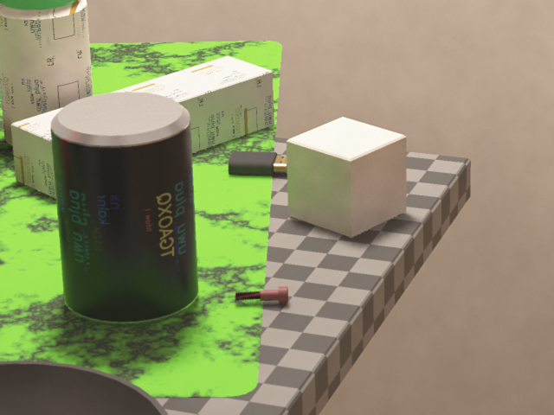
What's the straight distance from the cube seen at x=346, y=176 over to the can seen at x=125, y=207?
=> 16.7cm
How far is the plug seen at x=256, y=163 to the bolt seen at x=265, y=295?
=> 18.4cm
From the camera, how far is the cube seen at x=346, y=176?
=> 111.6cm
